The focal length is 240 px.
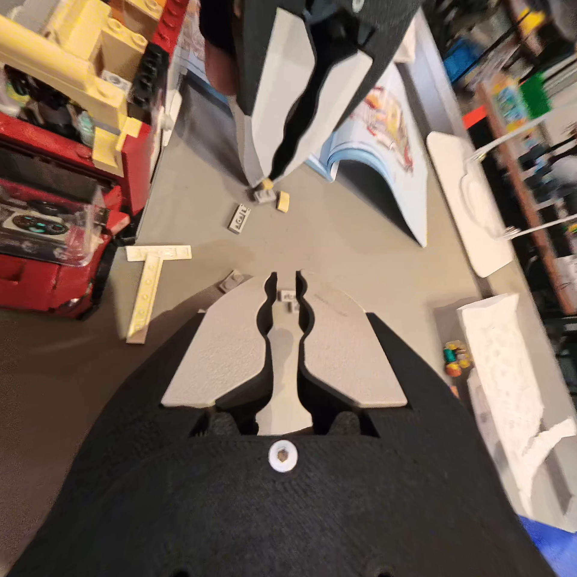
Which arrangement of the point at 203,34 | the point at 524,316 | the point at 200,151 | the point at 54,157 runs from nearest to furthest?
the point at 54,157 → the point at 203,34 → the point at 200,151 → the point at 524,316

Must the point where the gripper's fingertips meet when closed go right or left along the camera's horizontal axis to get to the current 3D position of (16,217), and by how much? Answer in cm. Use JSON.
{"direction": "left", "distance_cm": 9.0}

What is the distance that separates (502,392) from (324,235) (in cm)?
25.9

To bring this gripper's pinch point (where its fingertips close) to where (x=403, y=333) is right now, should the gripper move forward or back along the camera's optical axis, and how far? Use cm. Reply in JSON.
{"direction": "forward", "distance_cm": 9.2}

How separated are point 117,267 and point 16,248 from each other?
48 millimetres

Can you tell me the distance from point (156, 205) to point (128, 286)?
52 mm

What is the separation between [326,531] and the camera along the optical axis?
4.1 centimetres

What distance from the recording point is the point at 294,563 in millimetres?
37

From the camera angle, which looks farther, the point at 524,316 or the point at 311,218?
the point at 524,316

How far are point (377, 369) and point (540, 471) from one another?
44.7 centimetres

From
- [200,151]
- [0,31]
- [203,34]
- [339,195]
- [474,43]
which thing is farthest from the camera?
[474,43]

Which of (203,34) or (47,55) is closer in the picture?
(47,55)

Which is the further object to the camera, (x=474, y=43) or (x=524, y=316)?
(x=474, y=43)

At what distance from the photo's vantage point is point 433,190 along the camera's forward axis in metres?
0.335

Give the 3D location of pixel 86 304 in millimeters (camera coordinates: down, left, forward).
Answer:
(7, 88, 106)

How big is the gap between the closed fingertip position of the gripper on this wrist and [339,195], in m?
0.128

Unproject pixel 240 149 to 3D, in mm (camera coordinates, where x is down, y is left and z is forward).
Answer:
(-86, 30, 150)

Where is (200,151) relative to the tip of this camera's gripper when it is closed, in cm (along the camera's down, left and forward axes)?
(-8.6, 6.0, 2.3)

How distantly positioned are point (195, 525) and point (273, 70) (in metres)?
0.157

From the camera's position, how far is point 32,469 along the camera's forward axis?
98mm

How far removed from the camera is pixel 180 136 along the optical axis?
0.162 metres

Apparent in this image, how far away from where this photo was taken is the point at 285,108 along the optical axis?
0.130m

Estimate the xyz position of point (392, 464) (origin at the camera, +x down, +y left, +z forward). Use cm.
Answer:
(3.5, -2.1, 4.8)

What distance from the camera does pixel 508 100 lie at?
3.977ft

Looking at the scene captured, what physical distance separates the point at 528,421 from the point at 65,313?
435mm

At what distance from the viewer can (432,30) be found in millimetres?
3027

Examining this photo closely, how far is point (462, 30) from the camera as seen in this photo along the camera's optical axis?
10.380 ft
